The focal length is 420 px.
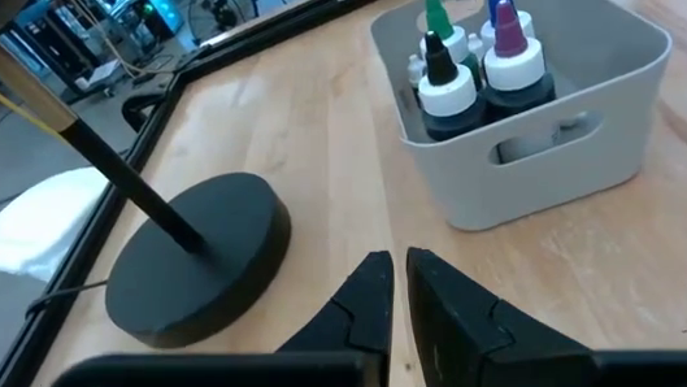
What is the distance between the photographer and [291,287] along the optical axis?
293 millimetres

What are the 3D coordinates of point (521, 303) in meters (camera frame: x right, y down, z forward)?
(0.094, 0.058, 0.219)

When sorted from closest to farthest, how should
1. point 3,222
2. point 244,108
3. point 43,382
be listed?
1. point 43,382
2. point 244,108
3. point 3,222

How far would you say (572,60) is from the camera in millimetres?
299

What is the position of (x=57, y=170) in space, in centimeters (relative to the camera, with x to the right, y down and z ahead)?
(-207.0, -16.6, 308.4)

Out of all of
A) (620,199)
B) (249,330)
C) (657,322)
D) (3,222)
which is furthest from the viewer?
(3,222)

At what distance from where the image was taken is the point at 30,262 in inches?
40.97

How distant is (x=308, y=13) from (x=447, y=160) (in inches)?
19.84

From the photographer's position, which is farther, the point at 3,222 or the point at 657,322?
the point at 3,222

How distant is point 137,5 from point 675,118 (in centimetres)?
464.8

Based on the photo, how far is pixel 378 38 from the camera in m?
0.34

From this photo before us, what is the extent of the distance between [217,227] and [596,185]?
0.26 meters

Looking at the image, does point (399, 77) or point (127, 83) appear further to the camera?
point (127, 83)

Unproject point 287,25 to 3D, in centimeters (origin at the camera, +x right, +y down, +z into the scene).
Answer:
(-8.4, -25.5, 63.4)

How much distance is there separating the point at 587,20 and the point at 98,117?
4006 mm

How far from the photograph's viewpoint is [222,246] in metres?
0.31

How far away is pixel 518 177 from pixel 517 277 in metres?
0.06

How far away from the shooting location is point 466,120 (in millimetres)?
209

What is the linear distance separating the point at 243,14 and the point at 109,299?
124.03 inches

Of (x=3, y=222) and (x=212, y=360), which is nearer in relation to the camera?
(x=212, y=360)

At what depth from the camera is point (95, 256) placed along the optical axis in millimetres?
425

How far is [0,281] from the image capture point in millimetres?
2277

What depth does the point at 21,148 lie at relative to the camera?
382.9 centimetres
